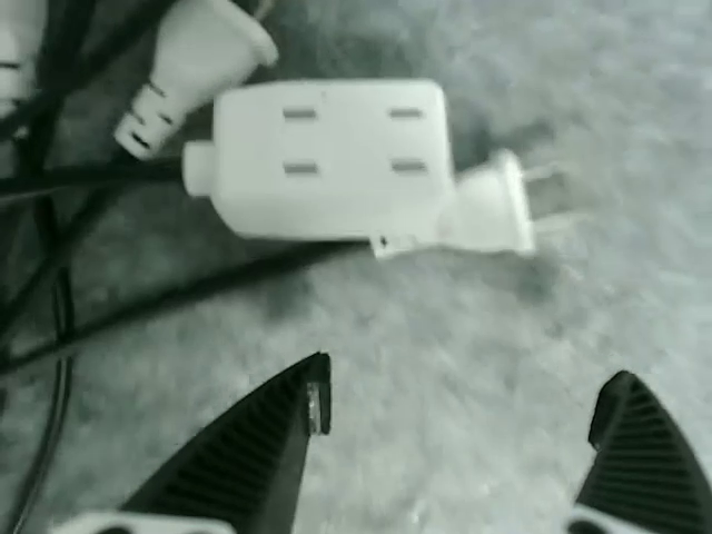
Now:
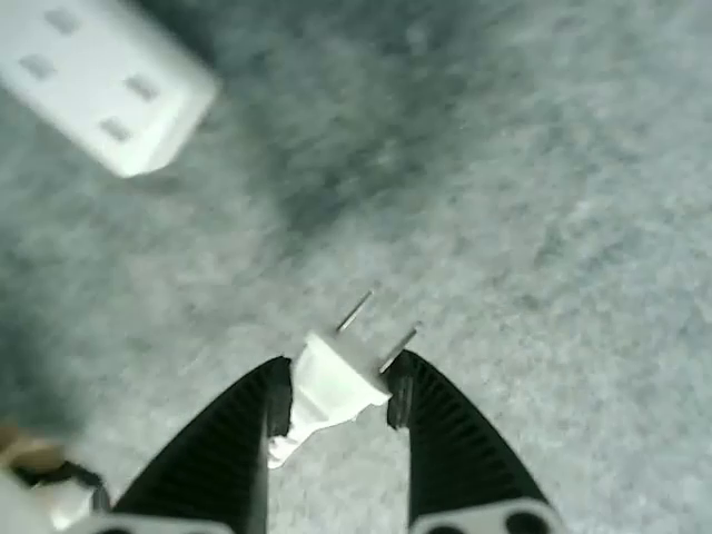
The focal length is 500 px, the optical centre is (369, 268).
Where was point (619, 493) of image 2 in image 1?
out of view
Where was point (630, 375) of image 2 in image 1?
out of view
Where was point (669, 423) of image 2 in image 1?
out of view
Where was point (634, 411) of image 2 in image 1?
out of view
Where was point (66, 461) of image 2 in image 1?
out of view
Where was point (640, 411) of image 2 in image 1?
out of view
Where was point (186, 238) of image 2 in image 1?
out of view
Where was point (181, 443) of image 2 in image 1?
on the gripper
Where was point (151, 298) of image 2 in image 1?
out of view
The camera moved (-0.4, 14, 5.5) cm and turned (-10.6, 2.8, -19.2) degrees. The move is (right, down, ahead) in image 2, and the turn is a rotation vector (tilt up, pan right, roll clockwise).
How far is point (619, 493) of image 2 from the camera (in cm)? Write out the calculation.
In image 1: out of view, so can't triangulate
Estimated depth ≈ 18.7 cm
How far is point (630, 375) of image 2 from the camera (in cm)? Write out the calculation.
In image 1: out of view, so can't triangulate
Estimated depth ≈ 16.4 cm
